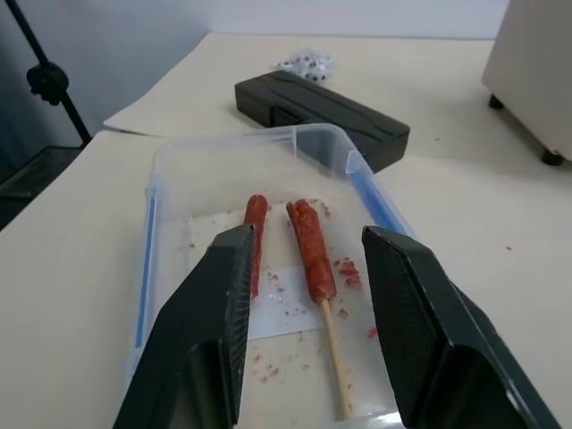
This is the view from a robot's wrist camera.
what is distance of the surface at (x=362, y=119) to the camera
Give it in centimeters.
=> 35.8 centimeters
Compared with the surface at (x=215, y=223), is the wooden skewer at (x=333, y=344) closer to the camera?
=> Yes
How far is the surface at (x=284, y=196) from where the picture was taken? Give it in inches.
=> 12.0 inches
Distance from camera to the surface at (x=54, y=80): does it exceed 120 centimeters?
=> No
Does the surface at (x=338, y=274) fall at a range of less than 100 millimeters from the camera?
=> No
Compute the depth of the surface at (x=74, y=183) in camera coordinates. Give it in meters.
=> 0.336 meters
